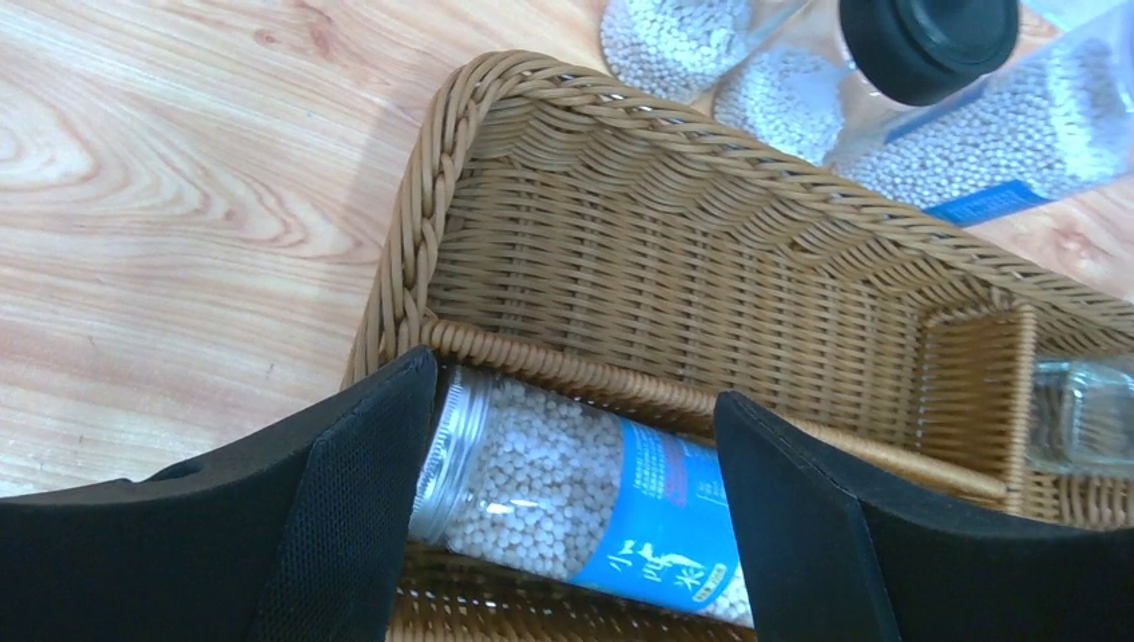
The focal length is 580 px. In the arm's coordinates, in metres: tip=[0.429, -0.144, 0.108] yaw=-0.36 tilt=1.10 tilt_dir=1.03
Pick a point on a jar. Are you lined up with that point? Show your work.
Jar: pixel (569, 495)
Where the gripper would land, going straight down: (538, 405)
Offset right in the image: about 0.009 m
Offset up in the image: about -0.027 m
Image right, in the arm's axes = (cos(yaw), sin(yaw)) = (cos(-0.36), sin(-0.36)) = (0.936, -0.352)
Image up, in the arm's axes = (-sin(yaw), cos(yaw)) = (0.352, 0.936)
Move = offset right * image right + offset up * image up = 0.009 * (0.936, -0.352) + (-0.027) * (0.352, 0.936) = (-0.001, -0.028) m
Target = tip + move = (0.429, -0.144) + (-0.001, -0.028) = (0.428, -0.172) m
Distance to move = sqrt((-0.001)^2 + (-0.028)^2) = 0.028 m
Lined up (within 0.02 m)? 0.028 >= 0.02, so no
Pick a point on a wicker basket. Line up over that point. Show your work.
Wicker basket: pixel (631, 260)
Where the gripper would land, going straight down: (538, 405)
Offset right in the image: about 0.054 m
Offset up in the image: about 0.069 m
Image right, in the arm's axes = (cos(yaw), sin(yaw)) = (cos(-0.36), sin(-0.36)) = (0.936, -0.352)
Image up, in the arm's axes = (-sin(yaw), cos(yaw)) = (0.352, 0.936)
Move = offset right * image right + offset up * image up = 0.054 * (0.936, -0.352) + 0.069 * (0.352, 0.936) = (0.075, 0.046) m
Target = tip + move = (0.429, -0.144) + (0.075, 0.046) = (0.504, -0.098) m
Distance to move = sqrt(0.075^2 + 0.046^2) = 0.088 m
Lined up already (within 0.02 m)? 0.088 >= 0.02, so no
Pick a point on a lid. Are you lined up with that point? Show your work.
Lid: pixel (927, 46)
Where the gripper would land, going straight down: (538, 405)
Offset right in the image: about 0.119 m
Offset up in the image: about 0.123 m
Image right, in the arm's axes = (cos(yaw), sin(yaw)) = (cos(-0.36), sin(-0.36)) = (0.936, -0.352)
Image up, in the arm's axes = (-sin(yaw), cos(yaw)) = (0.352, 0.936)
Move = offset right * image right + offset up * image up = 0.119 * (0.936, -0.352) + 0.123 * (0.352, 0.936) = (0.155, 0.073) m
Target = tip + move = (0.429, -0.144) + (0.155, 0.073) = (0.584, -0.071) m
Distance to move = sqrt(0.155^2 + 0.073^2) = 0.171 m
Lined up (within 0.02 m)? 0.171 >= 0.02, so no
